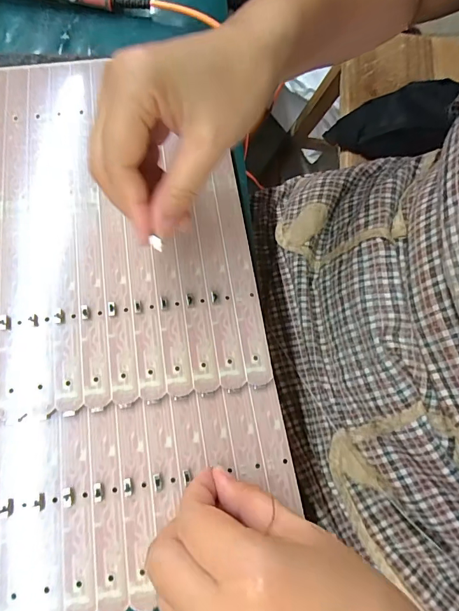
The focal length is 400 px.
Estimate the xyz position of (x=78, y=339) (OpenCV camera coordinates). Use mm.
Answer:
(-99, 21, 251)

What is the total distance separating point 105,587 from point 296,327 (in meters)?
0.254

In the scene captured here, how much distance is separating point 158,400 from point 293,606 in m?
0.125

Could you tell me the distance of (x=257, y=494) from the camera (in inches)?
8.47

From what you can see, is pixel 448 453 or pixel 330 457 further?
pixel 330 457

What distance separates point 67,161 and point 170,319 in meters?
0.146

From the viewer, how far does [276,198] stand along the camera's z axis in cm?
46.6

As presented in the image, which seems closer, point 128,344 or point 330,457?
point 128,344

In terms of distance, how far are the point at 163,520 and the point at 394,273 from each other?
0.238m

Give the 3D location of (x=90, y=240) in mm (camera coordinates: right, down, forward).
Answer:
(-99, -47, 269)

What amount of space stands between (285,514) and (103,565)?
10.7 centimetres

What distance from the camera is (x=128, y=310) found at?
26.0 cm

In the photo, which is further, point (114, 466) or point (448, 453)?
point (448, 453)

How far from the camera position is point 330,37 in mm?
251

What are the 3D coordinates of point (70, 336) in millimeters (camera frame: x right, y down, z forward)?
(-104, 20, 250)

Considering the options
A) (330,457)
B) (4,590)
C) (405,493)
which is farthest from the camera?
(330,457)

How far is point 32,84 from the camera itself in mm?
301

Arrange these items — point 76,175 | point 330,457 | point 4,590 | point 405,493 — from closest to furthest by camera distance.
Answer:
point 4,590 < point 76,175 < point 405,493 < point 330,457

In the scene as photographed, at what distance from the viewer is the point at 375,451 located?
1.070 feet

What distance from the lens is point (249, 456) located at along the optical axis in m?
0.252

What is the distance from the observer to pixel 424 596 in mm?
330

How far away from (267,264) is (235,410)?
0.201 meters

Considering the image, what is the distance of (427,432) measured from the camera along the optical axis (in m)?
0.299
